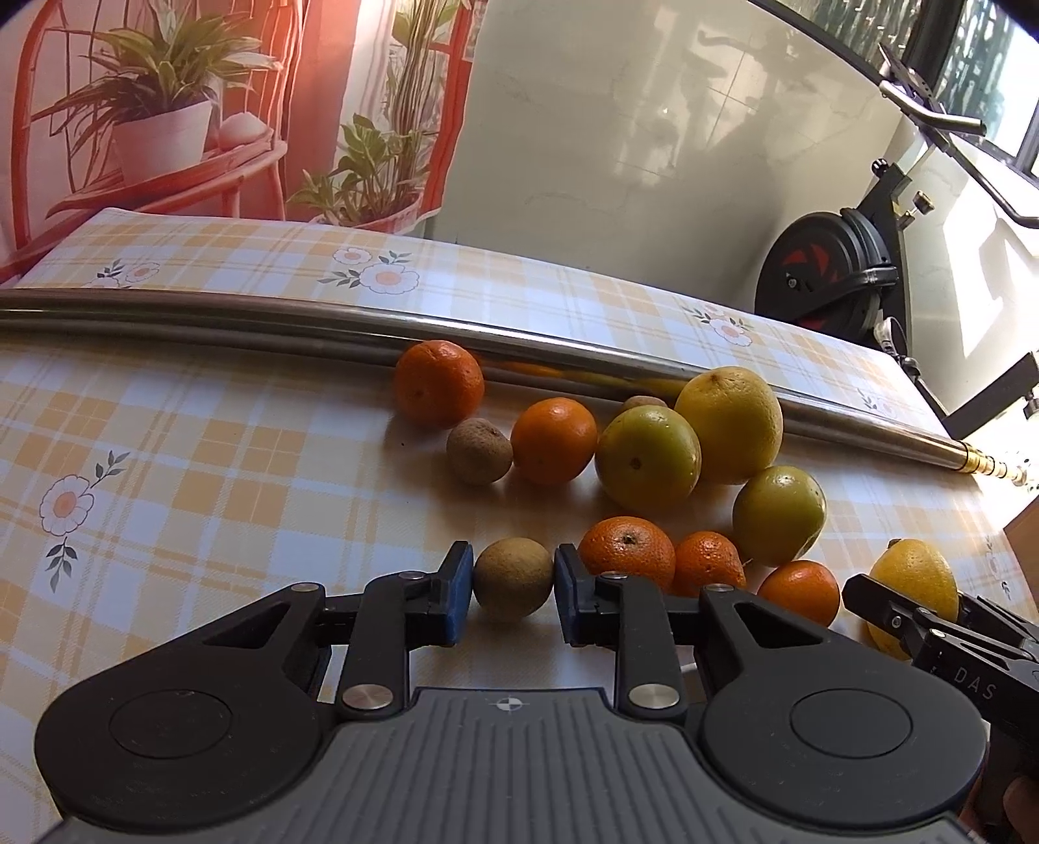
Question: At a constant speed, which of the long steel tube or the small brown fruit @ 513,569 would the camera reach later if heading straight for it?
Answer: The long steel tube

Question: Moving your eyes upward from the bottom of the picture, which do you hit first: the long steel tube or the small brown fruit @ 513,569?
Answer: The small brown fruit

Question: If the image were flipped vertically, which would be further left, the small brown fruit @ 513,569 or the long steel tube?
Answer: The long steel tube

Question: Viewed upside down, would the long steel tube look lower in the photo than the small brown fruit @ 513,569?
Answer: Yes

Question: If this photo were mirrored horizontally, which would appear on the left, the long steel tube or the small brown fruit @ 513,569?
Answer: The small brown fruit

